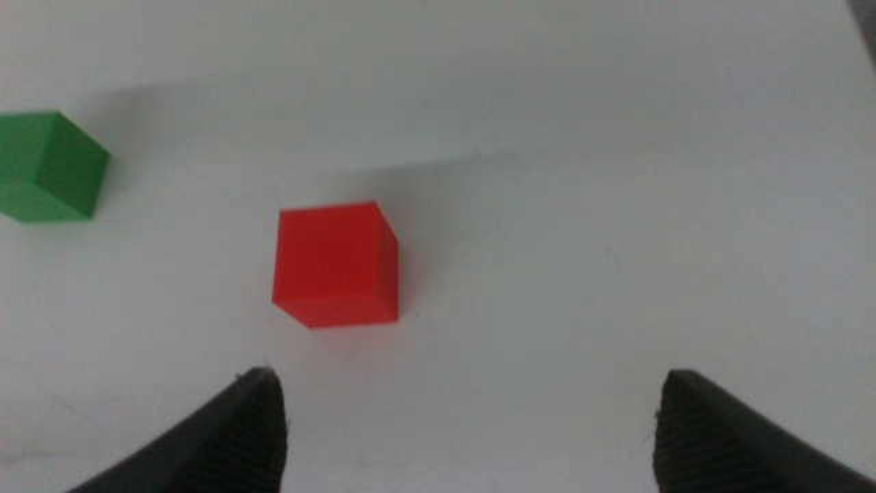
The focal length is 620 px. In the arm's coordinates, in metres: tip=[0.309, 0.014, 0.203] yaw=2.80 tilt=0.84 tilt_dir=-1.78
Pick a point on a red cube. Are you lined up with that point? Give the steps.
Red cube: at (336, 263)
Going straight down, the gripper lands: below the image
Offset right in the image ≈ -0.074 m
Offset up in the image ≈ 0.104 m
Image right, in the arm's axes = (cos(yaw), sin(yaw)) = (cos(2.80), sin(2.80)) = (-0.942, 0.335)
Image up, in the arm's axes = (-sin(yaw), cos(yaw)) = (-0.335, -0.942)
Move = offset right * image right + offset up * image up = -0.074 * (-0.942, 0.335) + 0.104 * (-0.335, -0.942) = (0.035, -0.123) m
Goal = tip + move = (0.309, 0.014) + (0.035, -0.123) = (0.344, -0.109) m
Distance to move = sqrt(0.035^2 + (-0.123)^2) = 0.128 m
Lined up (within 0.02 m)? 0.128 >= 0.02, so no
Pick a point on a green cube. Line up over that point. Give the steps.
Green cube: at (49, 167)
Going straight down, the gripper lands: below the image
Offset right in the image ≈ -0.255 m
Offset up in the image ≈ 0.184 m
Image right, in the arm's axes = (cos(yaw), sin(yaw)) = (cos(2.80), sin(2.80)) = (-0.942, 0.335)
Image up, in the arm's axes = (-sin(yaw), cos(yaw)) = (-0.335, -0.942)
Move = offset right * image right + offset up * image up = -0.255 * (-0.942, 0.335) + 0.184 * (-0.335, -0.942) = (0.179, -0.259) m
Goal = tip + move = (0.309, 0.014) + (0.179, -0.259) = (0.488, -0.245) m
Distance to move = sqrt(0.179^2 + (-0.259)^2) = 0.315 m
Lined up already (within 0.02 m)? 0.315 >= 0.02, so no
